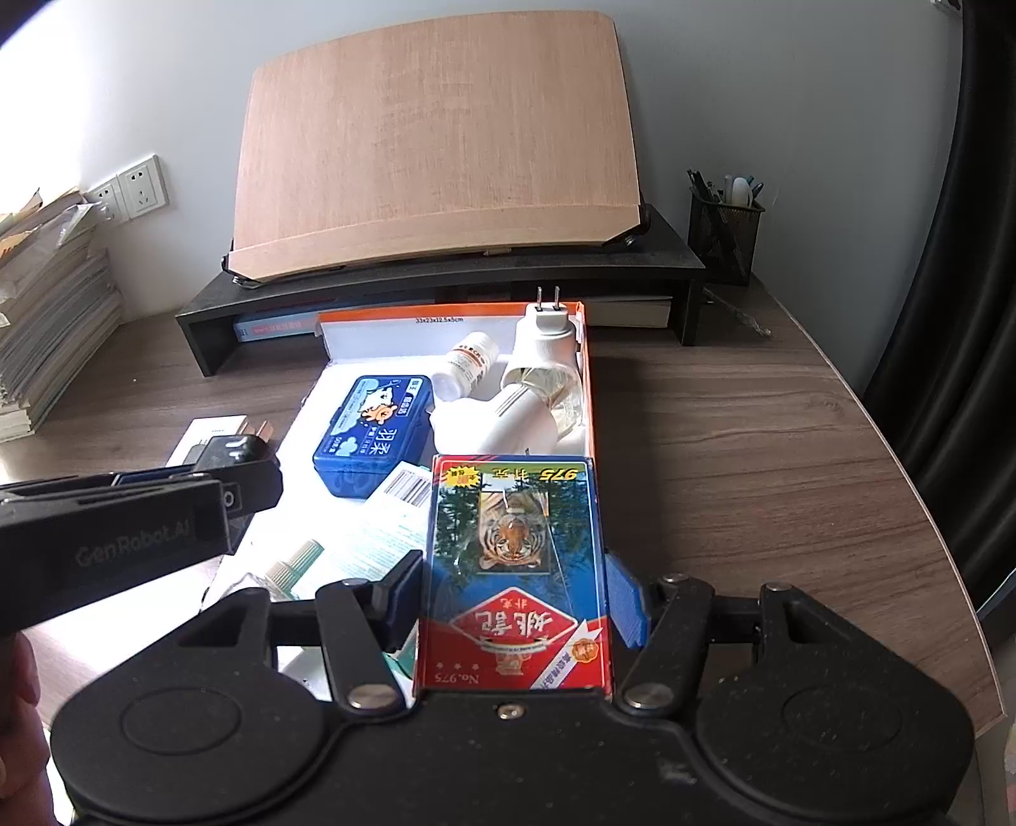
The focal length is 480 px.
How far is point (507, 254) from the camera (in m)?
0.369
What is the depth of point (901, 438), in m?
0.576
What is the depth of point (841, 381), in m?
0.348
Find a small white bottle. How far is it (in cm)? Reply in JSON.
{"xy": [467, 363], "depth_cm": 33.5}
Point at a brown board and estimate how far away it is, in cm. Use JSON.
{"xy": [474, 130], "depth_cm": 35.4}
